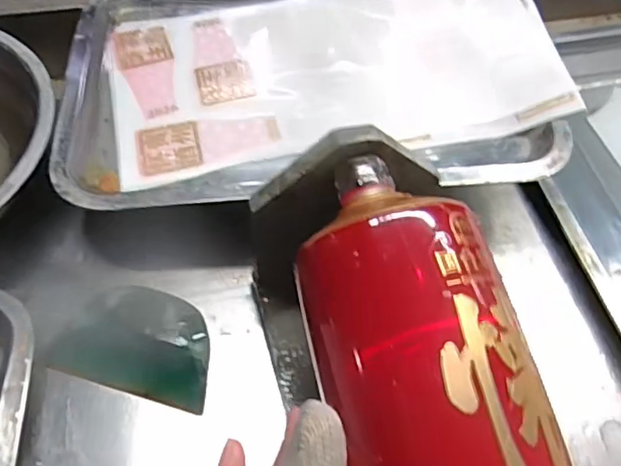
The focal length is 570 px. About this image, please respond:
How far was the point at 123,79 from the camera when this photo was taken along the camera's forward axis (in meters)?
0.388

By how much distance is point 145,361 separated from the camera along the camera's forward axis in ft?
1.073

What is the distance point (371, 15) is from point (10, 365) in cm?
32.4

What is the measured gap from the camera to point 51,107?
1.189ft

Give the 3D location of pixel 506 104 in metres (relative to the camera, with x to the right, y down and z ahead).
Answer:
(0.128, -0.084, 0.371)

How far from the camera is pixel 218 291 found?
1.174 ft

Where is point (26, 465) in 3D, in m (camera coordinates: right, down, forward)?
(-0.145, 0.119, 0.301)

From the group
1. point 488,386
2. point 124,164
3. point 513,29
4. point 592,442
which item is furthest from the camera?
point 513,29

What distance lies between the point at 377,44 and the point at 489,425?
0.296 m

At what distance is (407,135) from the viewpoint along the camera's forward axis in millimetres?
368

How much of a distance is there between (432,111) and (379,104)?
3.6 centimetres

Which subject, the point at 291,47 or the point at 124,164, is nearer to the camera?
the point at 124,164

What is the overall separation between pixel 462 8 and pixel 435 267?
279mm

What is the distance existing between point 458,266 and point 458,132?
0.179m

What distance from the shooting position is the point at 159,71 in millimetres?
395

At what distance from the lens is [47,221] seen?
380 mm

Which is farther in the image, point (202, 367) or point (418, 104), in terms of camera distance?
point (418, 104)

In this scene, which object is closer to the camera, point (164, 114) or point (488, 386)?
point (488, 386)

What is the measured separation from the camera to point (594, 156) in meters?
0.426

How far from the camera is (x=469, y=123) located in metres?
0.370

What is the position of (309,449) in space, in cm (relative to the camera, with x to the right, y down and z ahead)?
(0.0, 5.6, 15.1)

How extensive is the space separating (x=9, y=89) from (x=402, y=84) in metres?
0.270

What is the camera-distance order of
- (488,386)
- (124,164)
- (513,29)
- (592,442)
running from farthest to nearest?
(513,29)
(124,164)
(592,442)
(488,386)
